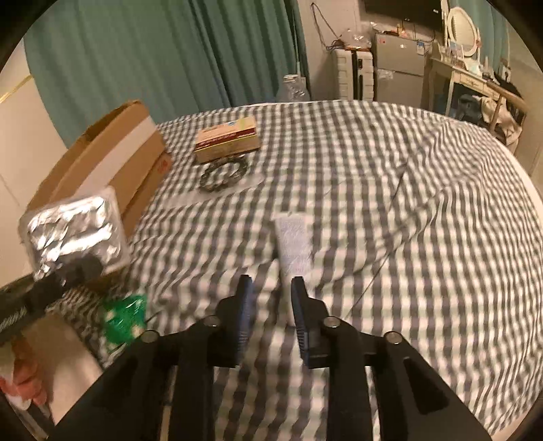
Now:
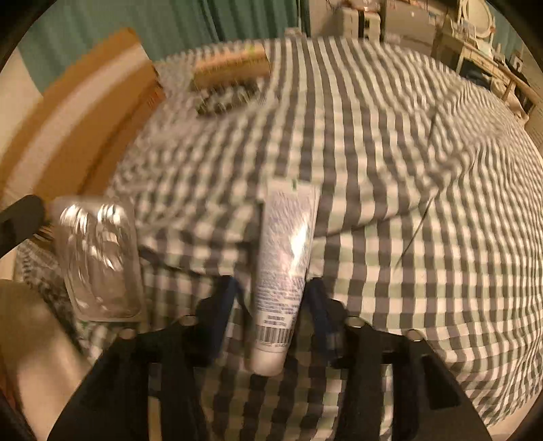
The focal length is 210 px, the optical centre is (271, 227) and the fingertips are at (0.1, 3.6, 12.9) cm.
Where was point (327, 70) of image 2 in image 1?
[308, 140]
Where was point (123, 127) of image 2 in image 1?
[138, 194]
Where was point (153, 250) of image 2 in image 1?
[168, 299]
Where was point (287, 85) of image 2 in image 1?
[272, 161]
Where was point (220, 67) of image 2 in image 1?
[217, 140]
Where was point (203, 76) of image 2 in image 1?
[203, 149]
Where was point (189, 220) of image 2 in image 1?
[194, 278]
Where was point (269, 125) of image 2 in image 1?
[255, 203]
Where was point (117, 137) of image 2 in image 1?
[134, 202]
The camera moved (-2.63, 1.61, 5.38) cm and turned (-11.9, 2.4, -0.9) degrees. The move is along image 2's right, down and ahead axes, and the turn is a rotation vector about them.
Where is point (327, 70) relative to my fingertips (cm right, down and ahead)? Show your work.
In image 1: (308, 140)
Lens distortion: too large to triangulate
Estimated depth: about 21.2 cm
Right of the camera: about 7.4 cm
Down from the camera: about -20.9 cm
From the fingertips = (right, down, depth) - fingertips = (7.4, -20.9, 21.2) - (0.1, 3.6, 12.9) = (7.3, -24.5, 8.3) cm
Between the fingers? no
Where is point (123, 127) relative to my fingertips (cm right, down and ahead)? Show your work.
In image 1: (138, 194)
Lens distortion: too large to triangulate
Estimated depth: about 19.0 cm
Right of the camera: about -18.4 cm
Down from the camera: about -12.5 cm
From the fingertips = (right, down, depth) - fingertips = (-18.4, -12.5, 19.0) - (0.1, 3.6, 12.9) = (-18.5, -16.1, 6.1) cm
Between the fingers? no
